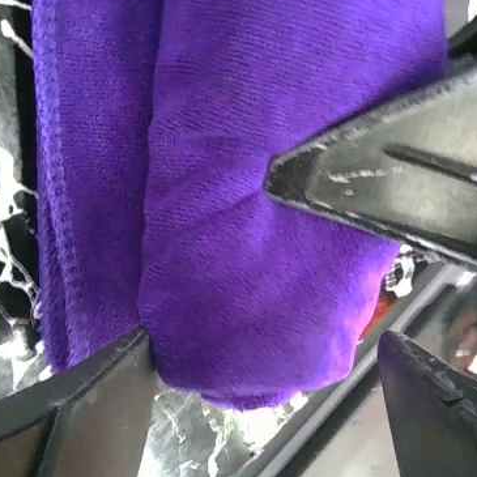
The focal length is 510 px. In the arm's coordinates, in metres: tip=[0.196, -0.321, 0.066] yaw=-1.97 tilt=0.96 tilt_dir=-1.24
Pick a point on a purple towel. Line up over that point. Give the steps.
Purple towel: pixel (255, 303)
Going straight down, the gripper lands at: (269, 342)
Offset right in the picture ≈ -0.004 m
Offset up in the picture ≈ 0.012 m
Picture right, in the arm's axes = (cos(yaw), sin(yaw)) = (cos(-1.97), sin(-1.97)) = (-0.389, -0.921)
Picture up, in the arm's axes = (-sin(yaw), cos(yaw)) = (0.921, -0.389)
Move = offset right × picture right + offset up × picture up = -0.004 × (-0.389, -0.921) + 0.012 × (0.921, -0.389) = (0.013, -0.001) m
New position = tip + move = (0.196, -0.321) + (0.013, -0.001) = (0.209, -0.322) m
Length of the move = √(0.013² + (-0.001)²) = 0.013 m
Lined up to begin with (within 0.02 m)? 0.013 < 0.02, so yes
